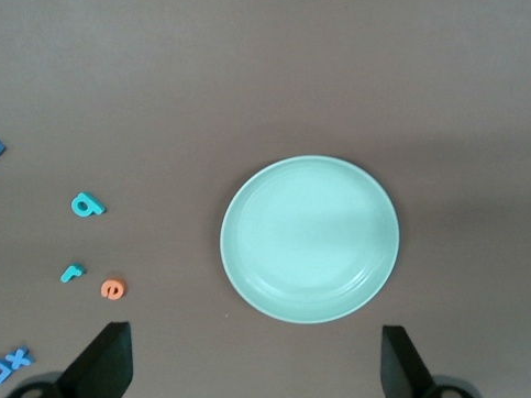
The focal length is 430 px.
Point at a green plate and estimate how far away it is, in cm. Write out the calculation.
Pixel: (309, 238)
Endpoints: (221, 239), (398, 239)
Size in the image = 398 - 221 = 177 px
Physical size: about 19.7 cm
Depth = focal length * physical size / size in the image = 430 * 19.7 / 177 = 47.9 cm
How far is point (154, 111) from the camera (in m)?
0.458
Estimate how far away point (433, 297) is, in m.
0.516
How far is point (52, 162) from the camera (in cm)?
46.9
